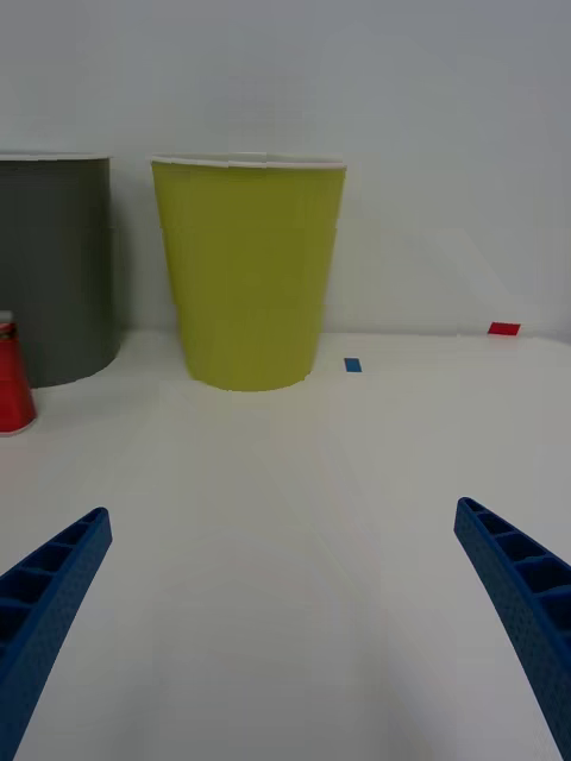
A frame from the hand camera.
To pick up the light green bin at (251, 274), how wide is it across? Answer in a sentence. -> The light green bin at (251, 274) has a width of 17.3 centimeters.
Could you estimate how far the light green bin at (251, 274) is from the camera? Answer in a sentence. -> As far as I can tell, the light green bin at (251, 274) is 44.8 centimeters from the camera.
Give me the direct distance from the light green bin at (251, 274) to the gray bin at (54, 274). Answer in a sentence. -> Going straight from the light green bin at (251, 274) to the gray bin at (54, 274) covers 19.6 centimeters.
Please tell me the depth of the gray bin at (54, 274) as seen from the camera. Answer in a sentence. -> The gray bin at (54, 274) lies at roughly 45.7 centimeters from the camera.
